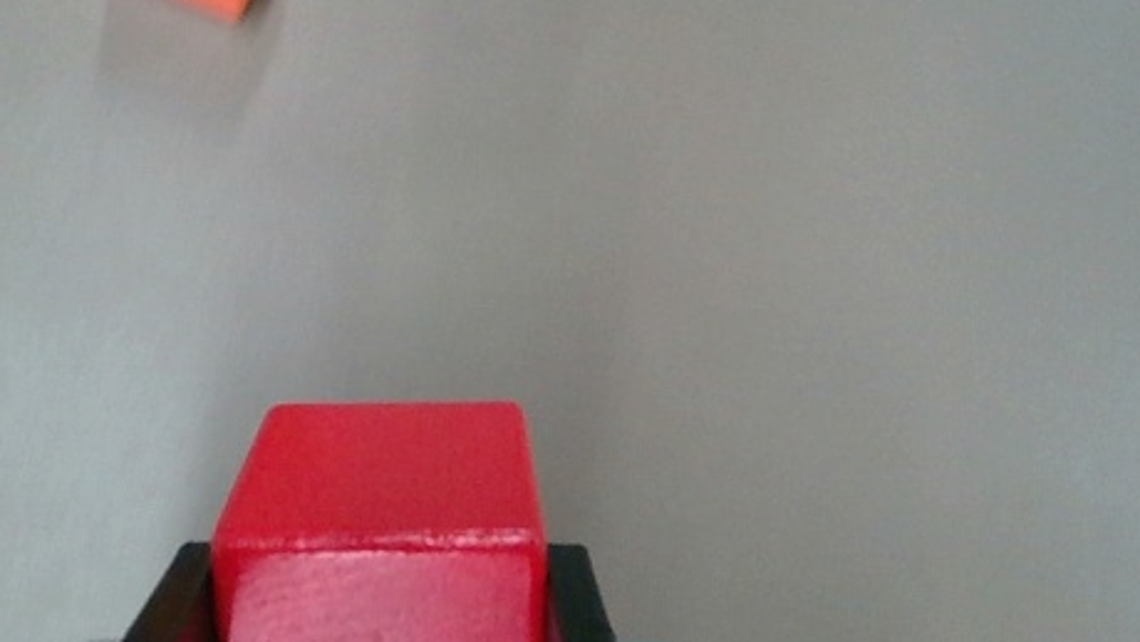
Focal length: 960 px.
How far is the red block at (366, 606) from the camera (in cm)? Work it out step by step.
Real size ≈ 4.8 cm
Edges: (216, 606), (546, 606)
Size in the image = 546 - 216 = 330 px
Distance from the camera = focal length · real size / size in the image = 960 · 4.8 / 330 = 14.0 cm
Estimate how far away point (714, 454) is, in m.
0.344
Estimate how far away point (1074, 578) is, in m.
0.361
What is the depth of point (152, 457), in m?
0.306
